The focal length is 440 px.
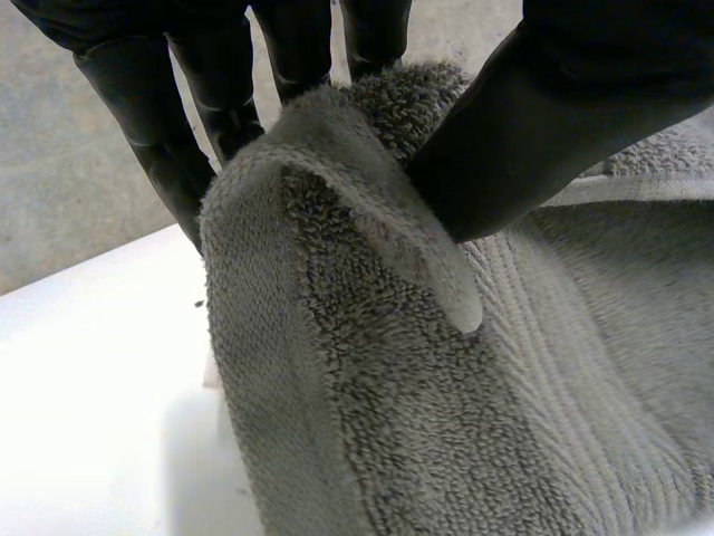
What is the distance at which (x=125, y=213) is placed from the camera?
540 mm

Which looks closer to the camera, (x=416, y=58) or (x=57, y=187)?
(x=57, y=187)

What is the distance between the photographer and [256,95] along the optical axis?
0.564 metres

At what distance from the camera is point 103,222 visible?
53.2 centimetres

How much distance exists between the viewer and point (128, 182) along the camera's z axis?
53.1 cm

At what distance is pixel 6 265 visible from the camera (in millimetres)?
501

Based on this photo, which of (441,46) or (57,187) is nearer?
(57,187)

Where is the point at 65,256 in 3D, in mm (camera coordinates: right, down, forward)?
(-354, -19, 525)

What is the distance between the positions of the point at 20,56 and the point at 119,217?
0.187 meters

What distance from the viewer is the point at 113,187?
52.4 cm

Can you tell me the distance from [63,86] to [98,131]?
53mm

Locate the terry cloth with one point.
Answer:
(447, 370)

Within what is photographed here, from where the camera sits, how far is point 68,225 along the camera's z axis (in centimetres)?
51.7

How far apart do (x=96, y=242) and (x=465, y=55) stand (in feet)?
1.960

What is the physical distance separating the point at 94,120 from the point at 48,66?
0.206 feet

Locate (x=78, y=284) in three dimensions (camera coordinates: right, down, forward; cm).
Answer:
(-30.3, 1.3, 47.2)

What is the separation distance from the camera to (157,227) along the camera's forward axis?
56.2 centimetres
